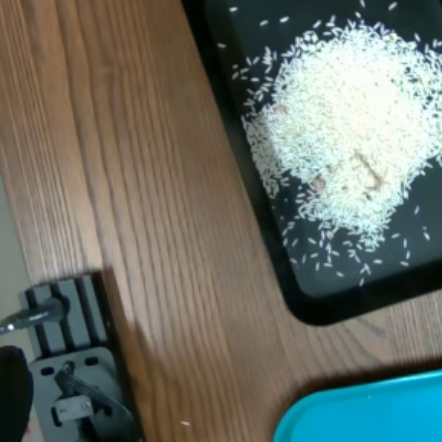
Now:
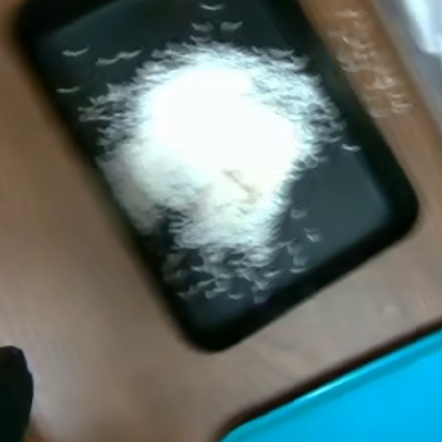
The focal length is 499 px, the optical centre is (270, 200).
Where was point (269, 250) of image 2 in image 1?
[383, 238]
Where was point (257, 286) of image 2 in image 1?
[365, 270]
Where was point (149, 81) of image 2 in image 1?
[303, 51]
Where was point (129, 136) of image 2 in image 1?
[273, 101]
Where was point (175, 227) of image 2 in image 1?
[300, 197]
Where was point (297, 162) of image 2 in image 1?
[429, 159]
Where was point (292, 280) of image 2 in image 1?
[399, 272]
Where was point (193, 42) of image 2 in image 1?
[356, 18]
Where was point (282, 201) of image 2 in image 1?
[406, 194]
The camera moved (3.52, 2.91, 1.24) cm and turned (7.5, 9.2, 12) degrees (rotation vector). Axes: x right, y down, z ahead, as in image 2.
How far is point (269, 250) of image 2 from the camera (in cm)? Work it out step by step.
Same point in image 1: (383, 238)
Lens distortion: small
With the camera's turn undone = (383, 238) rotated by (-7.5, -9.2, -12) degrees = (315, 287)
Disparity in x = 315 - 269 = 46 px
Pixels from centre = 315 - 270 = 45 px
Depth = (focal length * move right - pixels from centre * move ahead) / disparity = (499 * 3.52 - 45 * 1.24) / 46 = (1756.48 - 55.8) / 46 = 1700.68 / 46 = 37.0 cm
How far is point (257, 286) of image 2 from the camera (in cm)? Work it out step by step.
Same point in image 1: (365, 270)
Lens distortion: small
With the camera's turn undone = (365, 270) rotated by (-7.5, -9.2, -12) degrees = (305, 323)
Disparity in x = 305 - 257 = 48 px
Pixels from centre = 305 - 270 = 35 px
Depth = (focal length * move right - pixels from centre * move ahead) / disparity = (499 * 3.52 - 35 * 1.24) / 48 = (1756.48 - 43.4) / 48 = 1713.08 / 48 = 35.7 cm
